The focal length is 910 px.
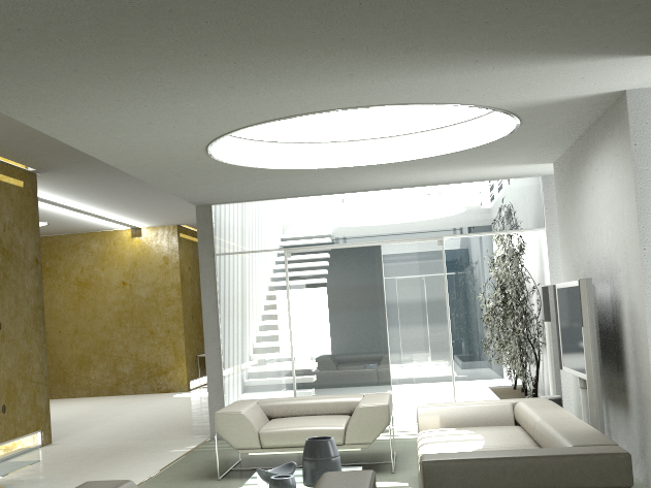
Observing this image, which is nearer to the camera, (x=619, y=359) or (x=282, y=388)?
(x=619, y=359)

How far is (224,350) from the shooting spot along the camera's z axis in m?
10.5

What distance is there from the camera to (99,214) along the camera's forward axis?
15.4 meters

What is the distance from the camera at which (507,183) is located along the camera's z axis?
10.3 m

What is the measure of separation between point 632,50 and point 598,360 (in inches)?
90.7

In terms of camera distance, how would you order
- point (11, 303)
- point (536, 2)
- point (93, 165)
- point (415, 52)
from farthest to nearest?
1. point (93, 165)
2. point (11, 303)
3. point (415, 52)
4. point (536, 2)

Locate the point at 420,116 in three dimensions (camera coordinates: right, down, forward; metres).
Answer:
(0.80, -1.09, 7.95)

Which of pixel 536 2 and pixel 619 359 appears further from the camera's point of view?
pixel 619 359

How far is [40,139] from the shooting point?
9.15 meters

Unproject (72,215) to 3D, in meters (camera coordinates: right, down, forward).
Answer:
(-4.28, -0.49, 15.26)

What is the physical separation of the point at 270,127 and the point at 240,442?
106 inches

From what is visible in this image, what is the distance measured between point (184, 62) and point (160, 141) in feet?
6.76

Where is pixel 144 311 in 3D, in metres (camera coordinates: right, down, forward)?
(-3.57, 1.32, 17.86)

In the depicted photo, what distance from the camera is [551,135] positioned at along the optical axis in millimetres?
7853

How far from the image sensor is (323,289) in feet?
34.0

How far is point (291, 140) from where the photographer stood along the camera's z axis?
843 centimetres

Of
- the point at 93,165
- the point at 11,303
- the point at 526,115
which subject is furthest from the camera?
the point at 93,165

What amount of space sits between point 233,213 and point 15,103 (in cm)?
533

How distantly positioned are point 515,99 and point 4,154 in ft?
19.1

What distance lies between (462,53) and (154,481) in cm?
464

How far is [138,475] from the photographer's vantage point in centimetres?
812

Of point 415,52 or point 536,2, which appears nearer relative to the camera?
point 536,2

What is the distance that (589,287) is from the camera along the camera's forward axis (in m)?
6.58
